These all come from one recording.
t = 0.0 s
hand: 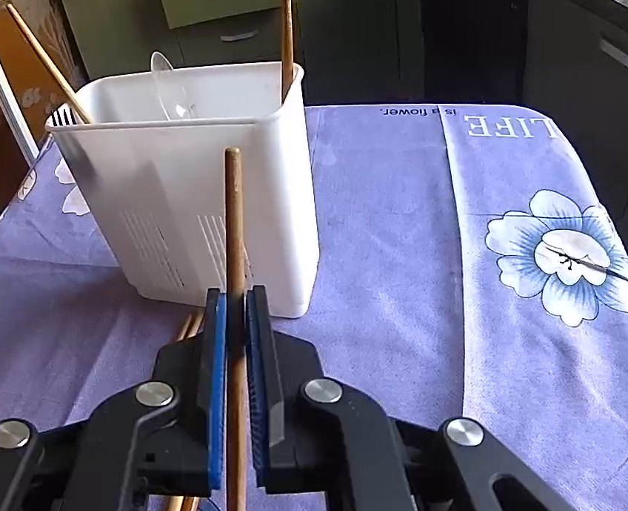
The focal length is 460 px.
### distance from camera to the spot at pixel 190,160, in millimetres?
214

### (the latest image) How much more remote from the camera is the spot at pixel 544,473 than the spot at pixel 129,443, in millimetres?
147

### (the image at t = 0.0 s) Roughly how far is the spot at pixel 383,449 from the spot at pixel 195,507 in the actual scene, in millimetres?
198

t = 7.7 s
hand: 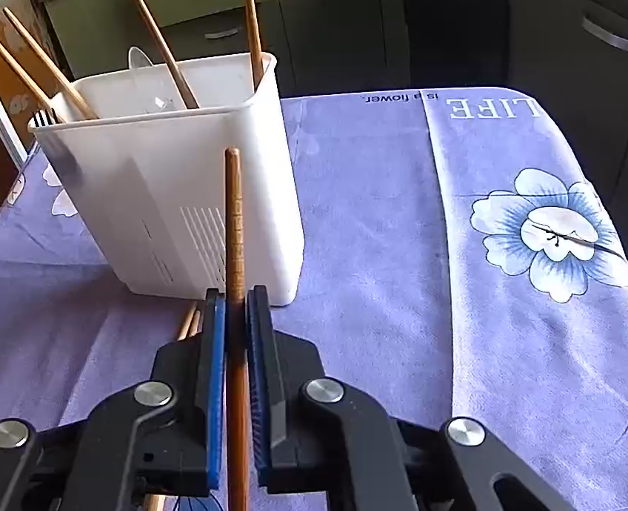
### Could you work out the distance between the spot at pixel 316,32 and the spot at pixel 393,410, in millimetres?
1656

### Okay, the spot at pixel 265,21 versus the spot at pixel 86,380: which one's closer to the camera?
spot at pixel 86,380

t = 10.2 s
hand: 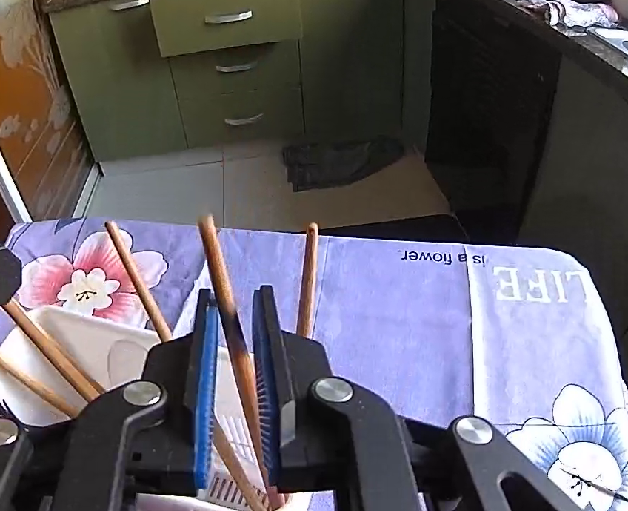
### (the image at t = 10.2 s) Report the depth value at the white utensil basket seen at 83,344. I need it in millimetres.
190

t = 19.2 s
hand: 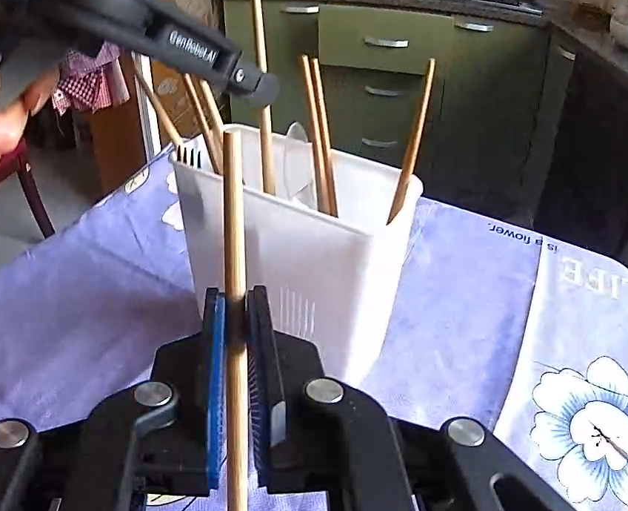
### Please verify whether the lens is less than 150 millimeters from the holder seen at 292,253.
no

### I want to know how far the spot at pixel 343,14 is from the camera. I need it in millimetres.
1398

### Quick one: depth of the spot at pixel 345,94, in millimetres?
1681

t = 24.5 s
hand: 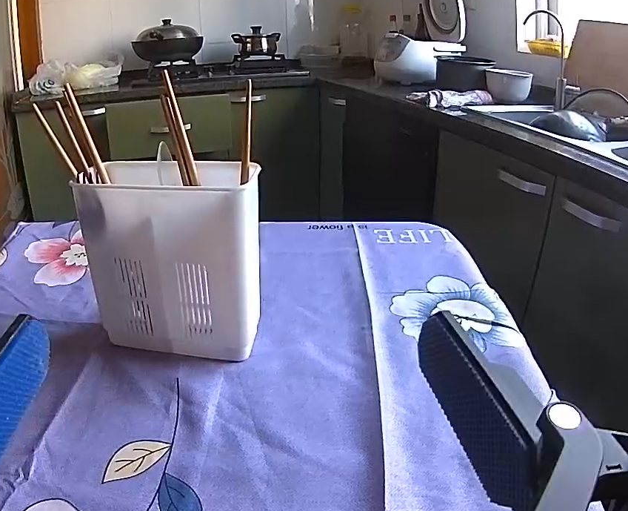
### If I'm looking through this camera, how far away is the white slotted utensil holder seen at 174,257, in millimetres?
329

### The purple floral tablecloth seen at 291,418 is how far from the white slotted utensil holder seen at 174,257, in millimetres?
148

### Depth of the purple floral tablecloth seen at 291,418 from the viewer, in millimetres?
322

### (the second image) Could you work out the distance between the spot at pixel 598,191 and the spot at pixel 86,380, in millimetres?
842

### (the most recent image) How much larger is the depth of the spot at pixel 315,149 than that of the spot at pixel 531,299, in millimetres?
1069

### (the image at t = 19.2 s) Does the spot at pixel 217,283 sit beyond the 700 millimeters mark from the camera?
no

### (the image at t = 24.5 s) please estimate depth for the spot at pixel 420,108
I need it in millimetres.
1099

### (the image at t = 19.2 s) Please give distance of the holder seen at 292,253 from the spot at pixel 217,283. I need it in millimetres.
82

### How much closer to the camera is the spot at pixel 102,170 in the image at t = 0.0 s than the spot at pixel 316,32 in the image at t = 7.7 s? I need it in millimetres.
1385

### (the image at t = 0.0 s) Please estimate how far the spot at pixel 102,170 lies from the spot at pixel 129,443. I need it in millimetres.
201

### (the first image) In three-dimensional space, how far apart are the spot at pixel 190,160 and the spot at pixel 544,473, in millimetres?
259

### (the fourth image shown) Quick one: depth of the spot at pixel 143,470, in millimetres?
66

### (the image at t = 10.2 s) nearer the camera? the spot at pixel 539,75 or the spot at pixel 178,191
spot at pixel 539,75

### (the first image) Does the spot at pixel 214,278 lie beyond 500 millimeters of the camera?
no

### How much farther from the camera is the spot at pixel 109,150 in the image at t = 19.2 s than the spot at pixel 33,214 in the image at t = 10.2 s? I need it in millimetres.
215

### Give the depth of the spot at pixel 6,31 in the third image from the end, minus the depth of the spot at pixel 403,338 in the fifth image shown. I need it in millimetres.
592

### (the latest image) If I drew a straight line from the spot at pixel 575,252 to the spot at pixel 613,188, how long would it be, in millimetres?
140

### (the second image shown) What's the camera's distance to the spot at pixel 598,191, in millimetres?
725

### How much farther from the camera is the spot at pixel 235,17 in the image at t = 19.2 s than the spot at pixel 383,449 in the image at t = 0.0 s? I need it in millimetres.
1482

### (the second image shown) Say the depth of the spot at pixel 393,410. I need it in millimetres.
251

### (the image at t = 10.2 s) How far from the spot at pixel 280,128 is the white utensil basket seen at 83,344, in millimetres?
1617

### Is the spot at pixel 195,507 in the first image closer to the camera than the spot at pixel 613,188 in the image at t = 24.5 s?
yes

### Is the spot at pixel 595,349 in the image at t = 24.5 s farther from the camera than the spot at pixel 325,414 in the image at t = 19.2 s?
yes

